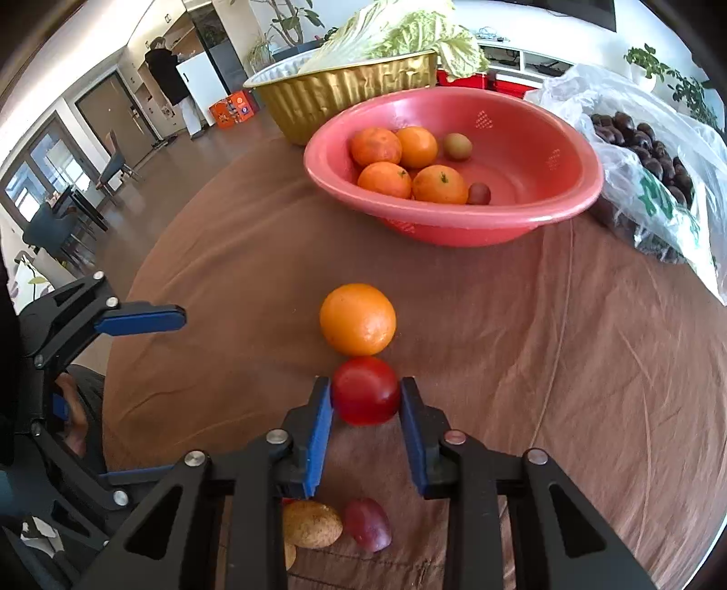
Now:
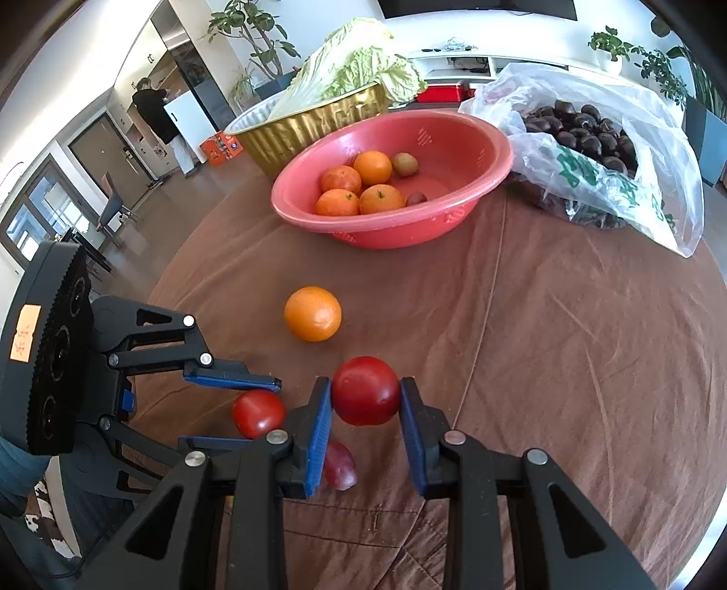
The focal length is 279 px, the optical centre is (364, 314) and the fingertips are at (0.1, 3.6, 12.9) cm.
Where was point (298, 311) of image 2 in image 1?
[343, 316]
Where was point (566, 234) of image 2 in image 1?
[629, 261]
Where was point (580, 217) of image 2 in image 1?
[645, 246]
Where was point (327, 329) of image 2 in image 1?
[379, 343]
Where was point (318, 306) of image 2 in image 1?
[370, 313]
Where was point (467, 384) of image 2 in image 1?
[536, 429]
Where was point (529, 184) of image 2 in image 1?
[602, 199]
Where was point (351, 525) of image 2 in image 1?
[391, 579]
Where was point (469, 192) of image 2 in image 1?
[560, 206]
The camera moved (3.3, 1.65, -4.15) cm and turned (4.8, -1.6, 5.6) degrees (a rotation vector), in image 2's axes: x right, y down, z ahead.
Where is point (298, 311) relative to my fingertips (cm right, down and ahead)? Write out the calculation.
In image 1: (343, 316)
Lens distortion: small
Without the rotation = (343, 316) rotated by (-4.8, 1.6, -5.6) degrees = (352, 341)
Shift in x = 352 - 298 = 54 px
Pixels from centre = 352 - 364 = -12 px
Depth = (focal length * move right - pixels from centre * move ahead) / shift = (279 * 3.3 - (-12) * (-4.15)) / 54 = (920.7 - 49.8) / 54 = 870.9 / 54 = 16.1 cm
Right of the camera = (x - centre x) * depth / focal length = (298 - 364) * 16.1 / 279 = -3.8 cm
Down from the camera = (y - centre y) * depth / focal length = (311 - 314) * 16.1 / 279 = -0.2 cm
From the fingertips = (right, down, depth) - fingertips = (-3.8, -0.2, 16.1) - (0.1, 3.6, 12.9) = (-3.9, -3.8, 3.2) cm
Between the fingers? no
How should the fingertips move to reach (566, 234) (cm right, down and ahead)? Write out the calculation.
In image 1: (629, 261)
Lens distortion: too large to triangulate
Depth: about 16.6 cm
Right of the camera: about 15.5 cm
Down from the camera: about -6.2 cm
From the fingertips = (right, down, depth) - fingertips = (15.5, -6.2, 16.6) - (0.1, 3.6, 12.9) = (15.4, -9.8, 3.7) cm
Between the fingers? no
